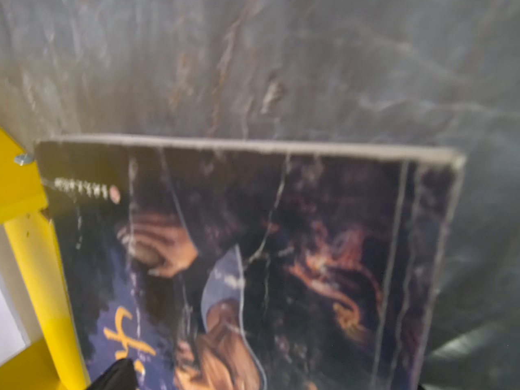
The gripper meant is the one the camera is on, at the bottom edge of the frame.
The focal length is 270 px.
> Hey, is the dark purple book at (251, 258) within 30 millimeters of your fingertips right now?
No
